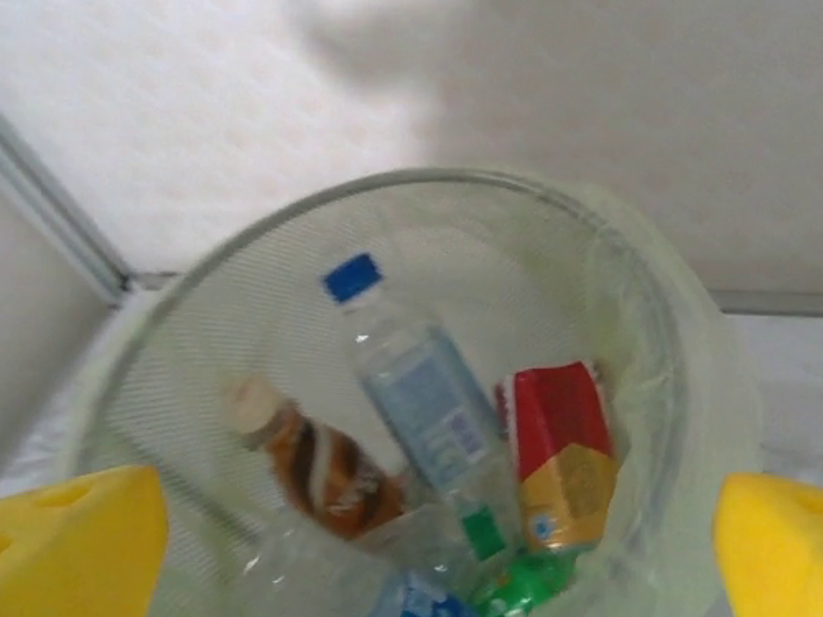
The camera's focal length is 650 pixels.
**Question:** Sweeping a vertical line from the image's left edge toward its right, would it reach the barcode at (x=460, y=425) before the bottle at (x=328, y=477)?
**Answer:** no

**Question:** After rotating the image 180 degrees, would the blue label at (x=412, y=611) be shown higher than the bottle at (x=328, y=477)?
**Answer:** yes

**Question:** Suppose a calibration error shifted a marker from the bottle at (x=328, y=477) to the barcode at (x=460, y=425). In which direction is the shift, left or right?
**Answer:** right

**Question:** If the items were listed from top to bottom as they appear in the image, would the blue label at (x=412, y=611) come before the barcode at (x=460, y=425)?
**Answer:** no

